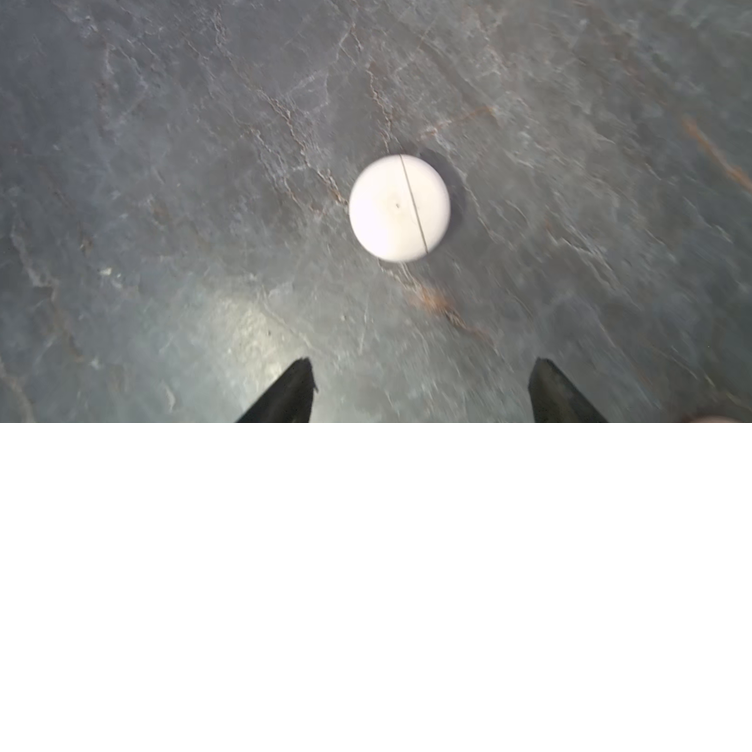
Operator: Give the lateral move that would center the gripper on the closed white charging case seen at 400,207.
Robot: Left 0.8 centimetres
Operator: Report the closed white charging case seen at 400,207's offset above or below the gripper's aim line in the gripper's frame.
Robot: Up 1.8 centimetres
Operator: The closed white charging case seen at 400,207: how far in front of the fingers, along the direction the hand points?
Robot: 7.0 centimetres
